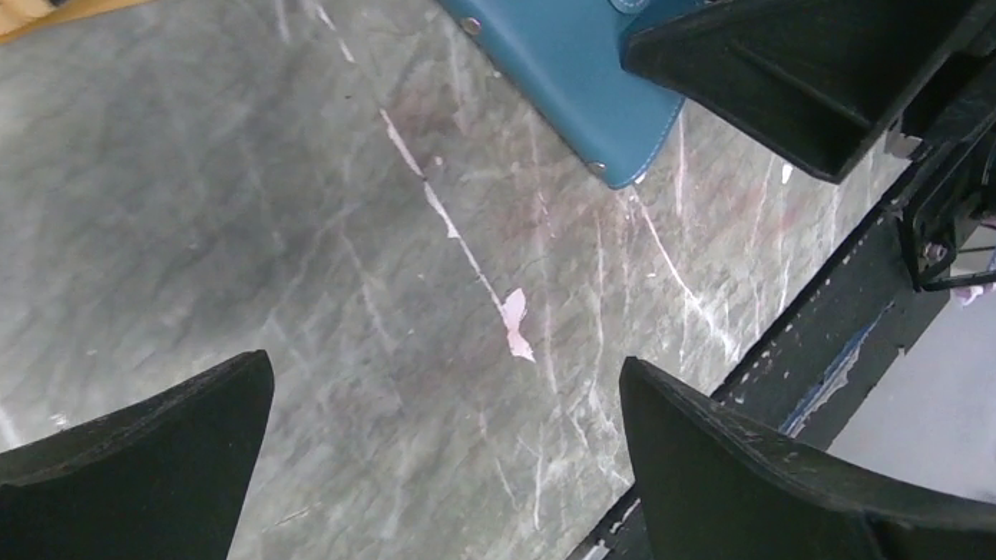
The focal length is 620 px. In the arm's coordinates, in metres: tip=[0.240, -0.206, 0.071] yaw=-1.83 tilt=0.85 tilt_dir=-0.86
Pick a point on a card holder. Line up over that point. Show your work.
Card holder: pixel (548, 5)
Where the gripper would land: (344, 312)
Gap right in the image ≈ 0.063 m
Gap up in the image ≈ 0.097 m
Image right, in the arm's axes = (cos(yaw), sin(yaw)) = (cos(-1.83), sin(-1.83)) = (-0.256, -0.967)
Image up, in the arm's axes = (-sin(yaw), cos(yaw)) = (0.967, -0.256)
Move = gap right * image right + gap up * image up = 0.063 * (-0.256, -0.967) + 0.097 * (0.967, -0.256) = (0.078, -0.086) m
Goal = tip + move = (0.240, -0.206) + (0.078, -0.086) = (0.318, -0.292) m
Distance to move = sqrt(0.078^2 + (-0.086)^2) = 0.116 m
Lined up before the move (within 0.02 m)? 0.116 >= 0.02, so no
